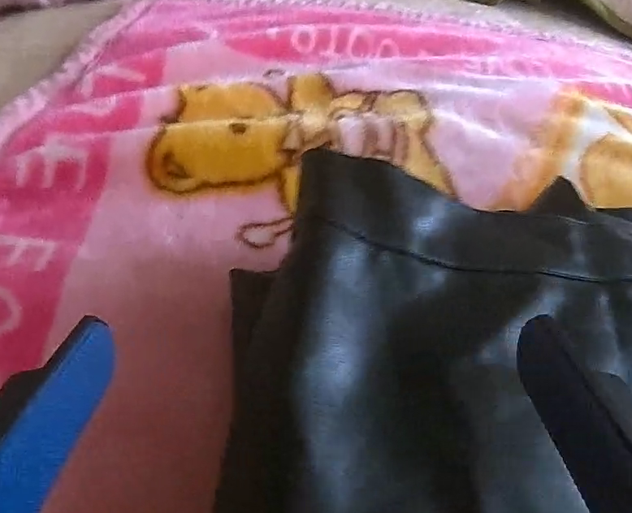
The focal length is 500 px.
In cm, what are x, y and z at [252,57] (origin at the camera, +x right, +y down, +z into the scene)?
(-5.5, -17.0, 40.4)

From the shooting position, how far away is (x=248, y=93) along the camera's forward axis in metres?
0.368

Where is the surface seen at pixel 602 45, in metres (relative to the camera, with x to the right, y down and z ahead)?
(0.416, -0.288, 0.587)

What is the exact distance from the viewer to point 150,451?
0.598 ft

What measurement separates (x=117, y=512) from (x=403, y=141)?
0.952 ft

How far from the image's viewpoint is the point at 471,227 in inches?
8.52

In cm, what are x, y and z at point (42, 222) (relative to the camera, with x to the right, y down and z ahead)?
(-15.8, -1.5, 25.9)

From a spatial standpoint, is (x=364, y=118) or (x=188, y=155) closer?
(x=188, y=155)

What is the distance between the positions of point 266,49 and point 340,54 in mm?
69

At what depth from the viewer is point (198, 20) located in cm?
45.7

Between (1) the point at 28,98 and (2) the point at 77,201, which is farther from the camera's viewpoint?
(1) the point at 28,98

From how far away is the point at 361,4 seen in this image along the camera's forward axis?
1.795 ft

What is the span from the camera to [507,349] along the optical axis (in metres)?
0.174

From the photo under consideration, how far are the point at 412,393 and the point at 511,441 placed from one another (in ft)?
0.125

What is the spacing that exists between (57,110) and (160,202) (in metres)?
0.129

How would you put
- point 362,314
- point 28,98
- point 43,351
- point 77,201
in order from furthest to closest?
point 28,98
point 77,201
point 43,351
point 362,314

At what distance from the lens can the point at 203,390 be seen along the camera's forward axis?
0.204 meters

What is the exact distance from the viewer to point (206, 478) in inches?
7.06

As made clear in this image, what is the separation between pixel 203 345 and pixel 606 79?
0.533m

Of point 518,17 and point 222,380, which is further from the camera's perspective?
point 518,17

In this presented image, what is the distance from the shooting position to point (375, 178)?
0.212 m

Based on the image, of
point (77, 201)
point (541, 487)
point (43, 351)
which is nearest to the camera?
point (541, 487)

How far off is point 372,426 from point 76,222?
0.203 meters
